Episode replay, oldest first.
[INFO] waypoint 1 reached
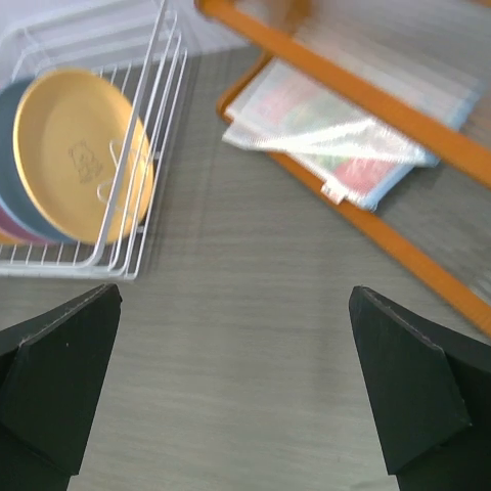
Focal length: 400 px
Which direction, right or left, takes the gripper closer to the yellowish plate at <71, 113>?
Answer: Left.
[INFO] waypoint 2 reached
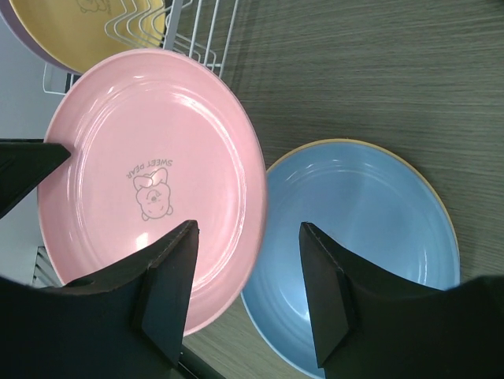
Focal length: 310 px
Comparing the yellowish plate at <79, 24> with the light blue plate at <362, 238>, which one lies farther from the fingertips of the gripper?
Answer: The yellowish plate.
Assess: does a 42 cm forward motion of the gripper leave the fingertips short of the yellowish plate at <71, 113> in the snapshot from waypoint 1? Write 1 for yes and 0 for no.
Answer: 0
